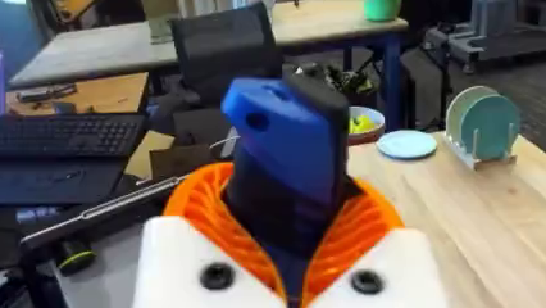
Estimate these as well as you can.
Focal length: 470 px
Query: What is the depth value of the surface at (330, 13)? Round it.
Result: approx. 2.55 m
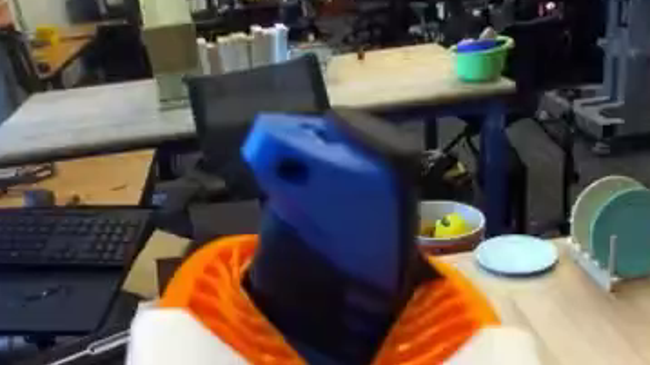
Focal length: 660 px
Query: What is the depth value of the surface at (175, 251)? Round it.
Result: approx. 1.21 m
